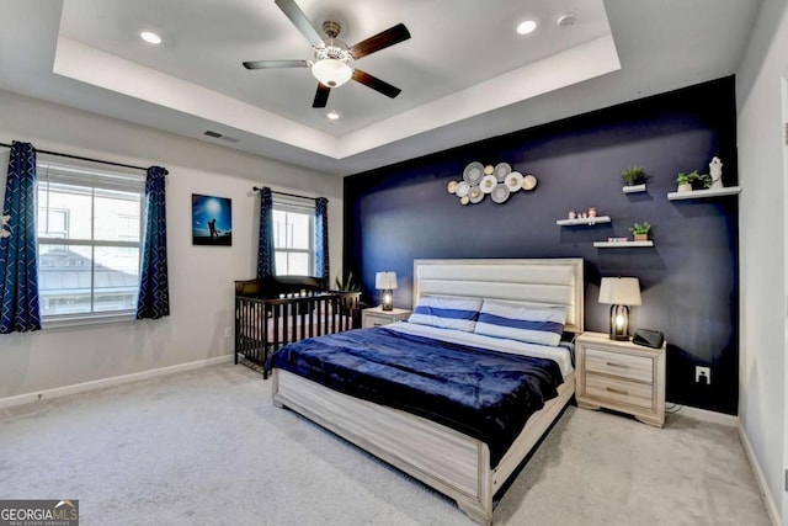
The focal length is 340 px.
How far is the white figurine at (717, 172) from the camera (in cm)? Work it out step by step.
Edge pixels: (715, 155), (717, 189)
Real size ~ 26.1 cm
Size in pixels = sqrt((717 - 715)**2 + (189 - 155)**2) = 34 px
Depth = focal length * real size / size in pixels = 340 * 26.1 / 34 = 261.0 cm
